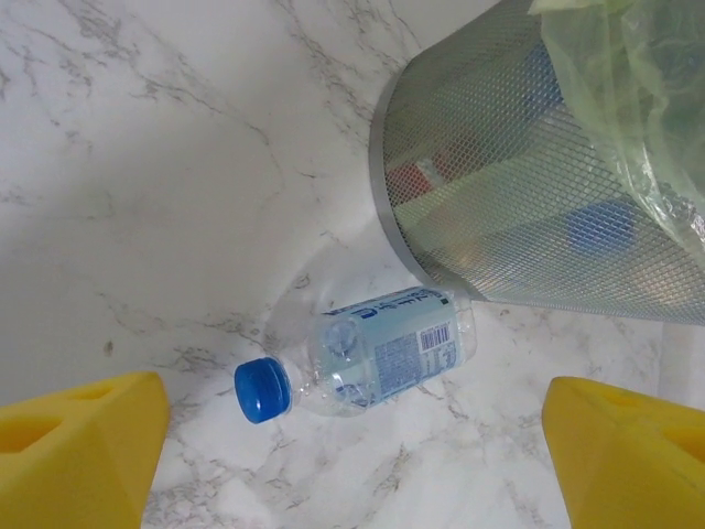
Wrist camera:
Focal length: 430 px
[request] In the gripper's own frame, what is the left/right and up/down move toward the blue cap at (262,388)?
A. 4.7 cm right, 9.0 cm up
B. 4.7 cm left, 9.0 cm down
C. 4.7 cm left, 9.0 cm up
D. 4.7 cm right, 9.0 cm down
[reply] B
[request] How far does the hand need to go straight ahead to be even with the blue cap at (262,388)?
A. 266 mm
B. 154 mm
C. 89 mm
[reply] C
